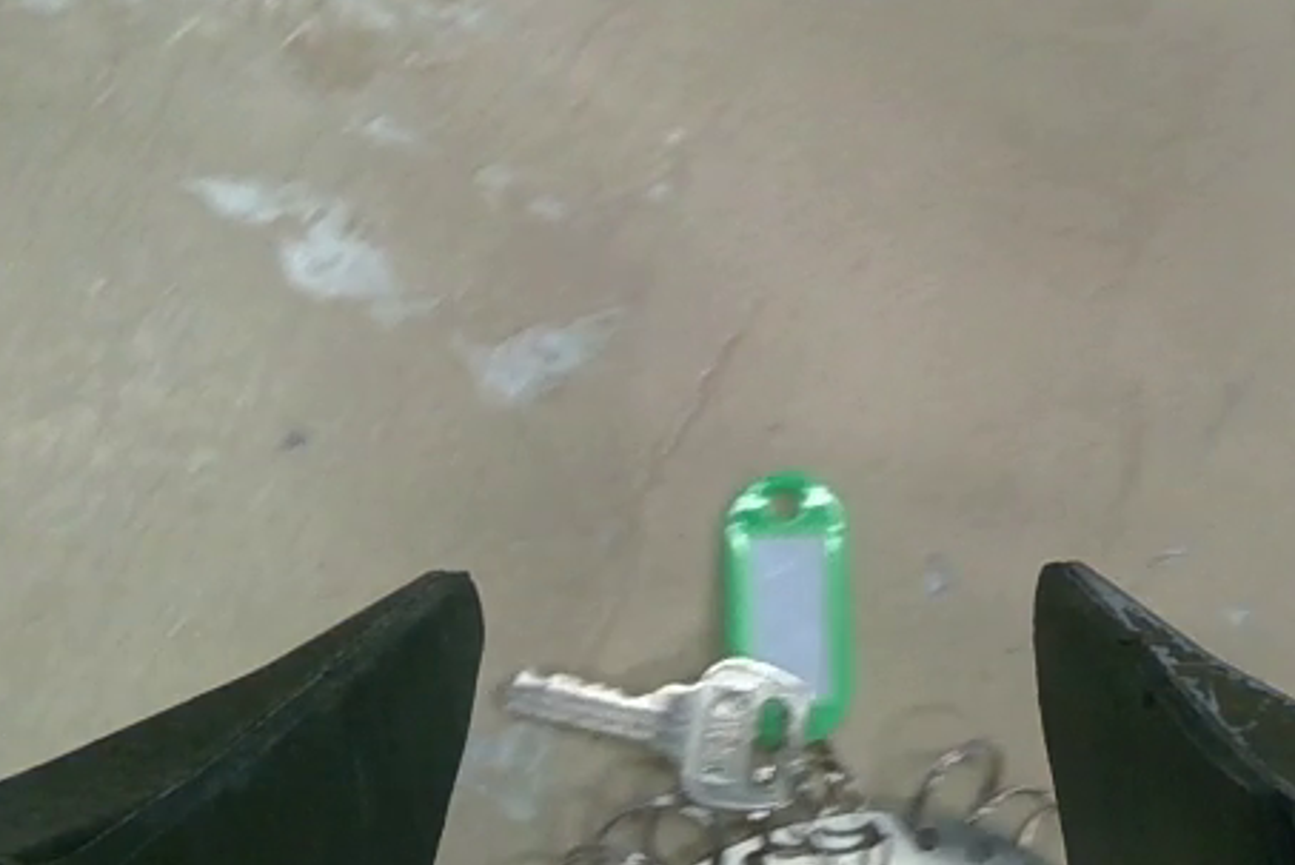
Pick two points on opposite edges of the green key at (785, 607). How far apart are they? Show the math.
True size ≈ 2.3 cm
Opposite edges: (724, 610), (852, 604)
Size in the image = √((852 − 724)² + (610 − 604)²) = 128 px
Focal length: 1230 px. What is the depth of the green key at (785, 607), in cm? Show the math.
Distance = focal length × true size ÷ size in the image = 1230 × 2.3 ÷ 128 = 22.1 cm
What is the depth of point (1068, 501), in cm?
24.9
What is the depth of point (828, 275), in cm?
23.7
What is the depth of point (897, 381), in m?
0.239
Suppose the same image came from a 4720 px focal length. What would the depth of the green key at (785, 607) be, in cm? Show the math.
Distance = focal length × true size ÷ size in the image = 4720 × 2.3 ÷ 128 = 84.8 cm
